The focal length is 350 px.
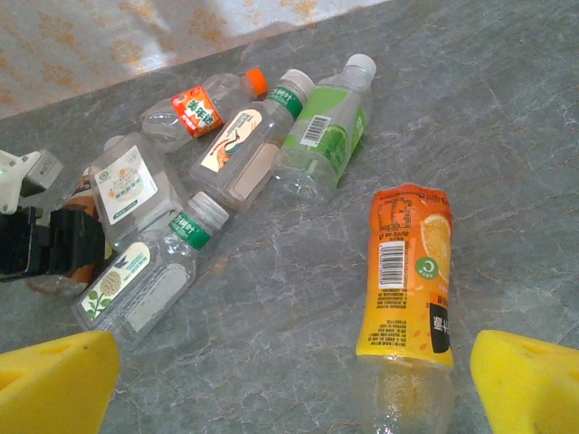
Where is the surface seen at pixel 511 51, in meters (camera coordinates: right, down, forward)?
(0.227, -0.168, 0.363)

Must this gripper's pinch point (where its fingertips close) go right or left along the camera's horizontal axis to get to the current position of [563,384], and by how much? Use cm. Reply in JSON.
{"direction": "right", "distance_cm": 4.9}

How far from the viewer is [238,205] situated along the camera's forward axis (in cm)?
36.0

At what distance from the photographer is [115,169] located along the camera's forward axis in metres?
0.397

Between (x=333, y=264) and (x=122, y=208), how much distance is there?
0.223 meters

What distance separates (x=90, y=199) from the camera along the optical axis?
39.2 cm

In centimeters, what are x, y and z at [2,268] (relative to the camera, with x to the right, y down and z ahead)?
(-25.2, 4.7, 30.3)

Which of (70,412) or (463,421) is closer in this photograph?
(70,412)

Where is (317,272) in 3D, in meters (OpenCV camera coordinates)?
(0.023, 0.053, 0.321)

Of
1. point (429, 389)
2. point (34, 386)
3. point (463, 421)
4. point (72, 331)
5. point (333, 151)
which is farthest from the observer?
point (72, 331)

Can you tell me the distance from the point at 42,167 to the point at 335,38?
371 millimetres

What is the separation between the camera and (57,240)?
1.061 ft

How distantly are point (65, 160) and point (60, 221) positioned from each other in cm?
25.5

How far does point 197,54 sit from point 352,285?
17.20 inches

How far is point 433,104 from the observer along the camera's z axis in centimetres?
36.5

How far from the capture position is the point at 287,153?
12.63 inches

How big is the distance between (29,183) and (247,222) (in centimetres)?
20.9

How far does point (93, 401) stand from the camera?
0.084m

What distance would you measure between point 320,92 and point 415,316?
0.225m

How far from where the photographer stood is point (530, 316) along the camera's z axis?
0.254m

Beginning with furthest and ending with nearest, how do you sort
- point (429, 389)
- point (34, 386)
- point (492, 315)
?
point (492, 315) → point (429, 389) → point (34, 386)

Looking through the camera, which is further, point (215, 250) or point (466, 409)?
point (215, 250)

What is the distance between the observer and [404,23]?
17.04 inches

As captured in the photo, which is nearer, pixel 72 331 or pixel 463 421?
pixel 463 421

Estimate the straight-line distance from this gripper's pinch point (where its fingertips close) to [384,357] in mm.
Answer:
148

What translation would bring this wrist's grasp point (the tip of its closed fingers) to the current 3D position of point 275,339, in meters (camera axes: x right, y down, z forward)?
(-0.016, 0.073, 0.212)

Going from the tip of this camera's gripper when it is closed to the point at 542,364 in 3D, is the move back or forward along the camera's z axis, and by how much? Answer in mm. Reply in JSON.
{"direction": "back", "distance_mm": 23}
